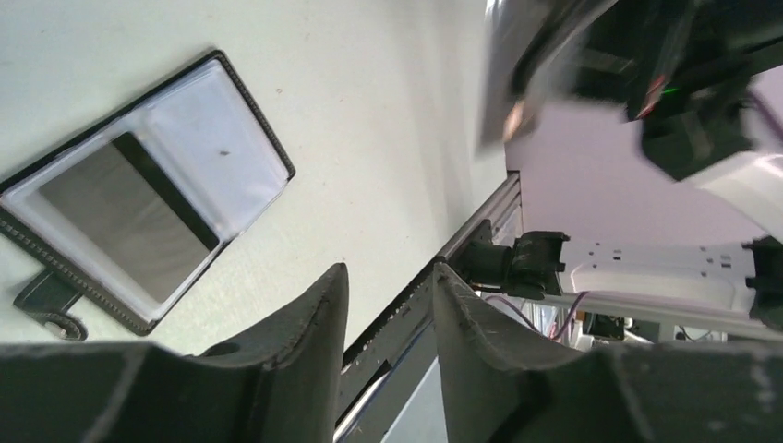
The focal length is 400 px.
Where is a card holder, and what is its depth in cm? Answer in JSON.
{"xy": [126, 209], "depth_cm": 21.7}
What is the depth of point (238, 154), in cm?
27.4
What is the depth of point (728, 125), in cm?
28.3
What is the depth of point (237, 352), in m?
0.069
